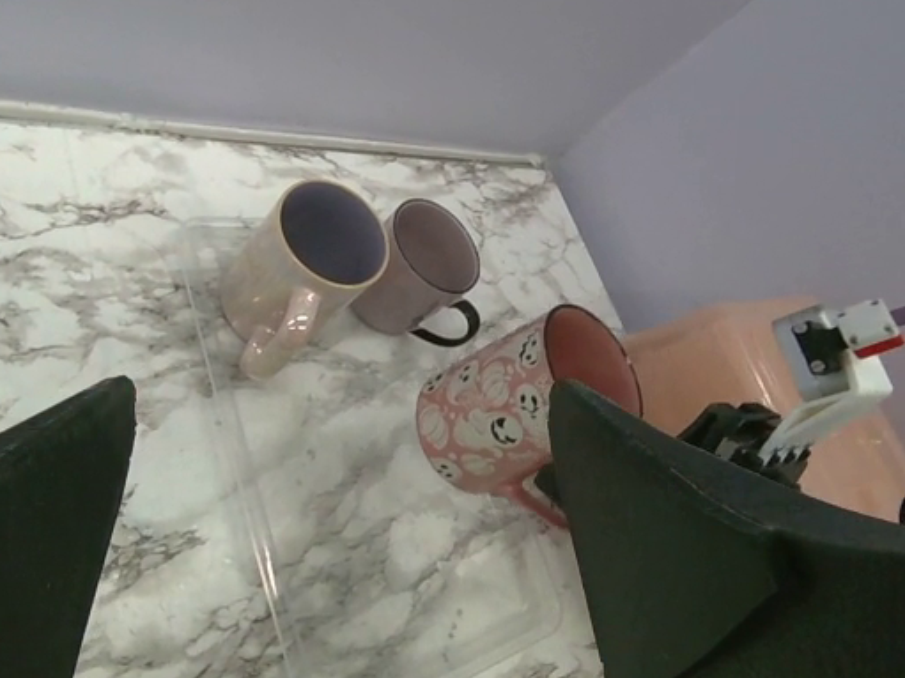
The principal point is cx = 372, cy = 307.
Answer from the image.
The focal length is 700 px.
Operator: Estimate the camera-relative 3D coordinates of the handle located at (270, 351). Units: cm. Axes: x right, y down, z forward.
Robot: -6.7, 2.9, 45.5
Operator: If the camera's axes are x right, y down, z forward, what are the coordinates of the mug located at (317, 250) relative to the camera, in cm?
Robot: -3.9, -4.1, 50.0
